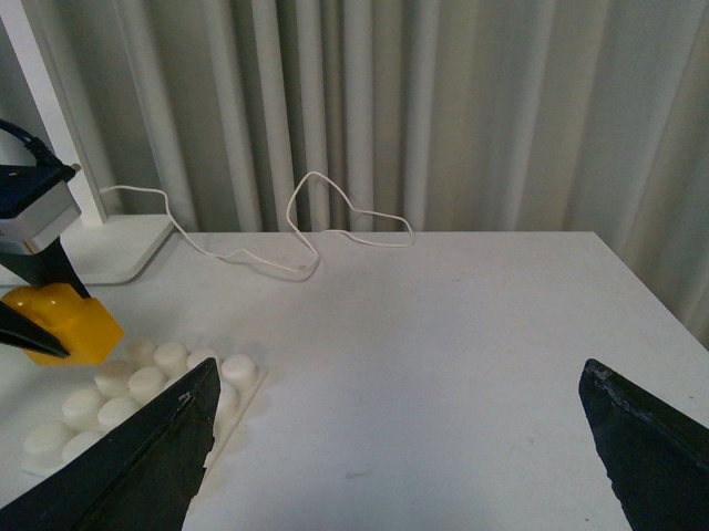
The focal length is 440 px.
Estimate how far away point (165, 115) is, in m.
0.56
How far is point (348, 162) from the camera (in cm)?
58.0
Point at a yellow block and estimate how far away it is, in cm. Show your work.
Location: (86, 331)
Opposite edges: (62, 283), (62, 364)
Apparent span = 364 - 283 = 81 px
True span: about 5.5 cm
Depth = focal length * true span / apparent span = 440 * 5.5 / 81 = 29.9 cm
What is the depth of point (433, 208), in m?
0.62
